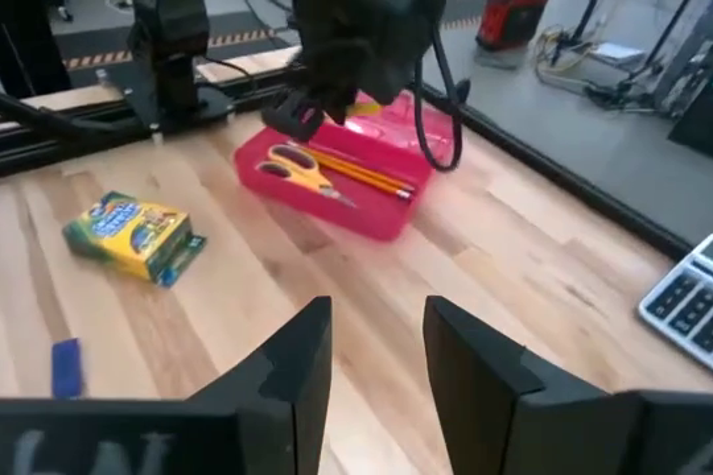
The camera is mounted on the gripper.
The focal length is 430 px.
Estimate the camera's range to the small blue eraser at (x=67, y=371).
33.4 cm
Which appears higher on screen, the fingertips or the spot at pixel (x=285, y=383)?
the fingertips
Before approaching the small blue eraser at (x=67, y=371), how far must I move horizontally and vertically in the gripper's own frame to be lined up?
22.3 cm to the left, then 16.3 cm down
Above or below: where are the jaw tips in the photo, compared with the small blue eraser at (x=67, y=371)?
above
